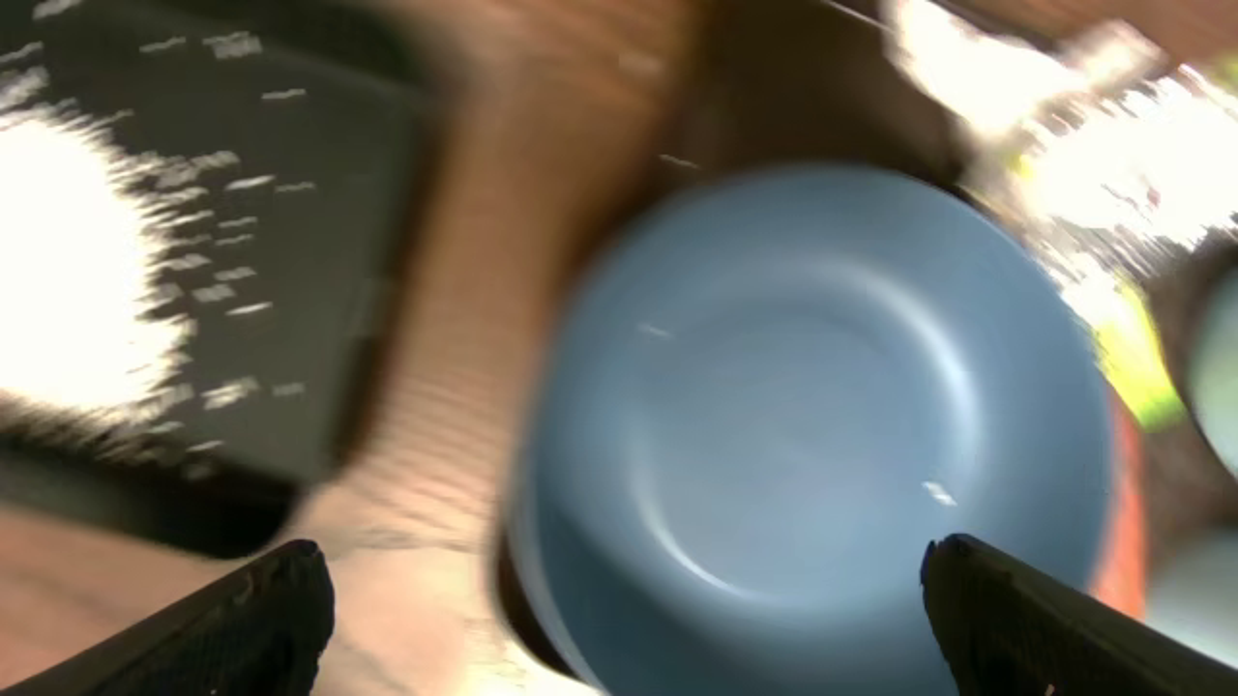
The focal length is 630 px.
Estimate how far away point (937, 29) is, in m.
0.238
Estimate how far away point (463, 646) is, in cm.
24.5
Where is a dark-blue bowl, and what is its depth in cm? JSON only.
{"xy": [823, 403], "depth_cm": 25.1}
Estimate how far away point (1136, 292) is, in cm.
24.6
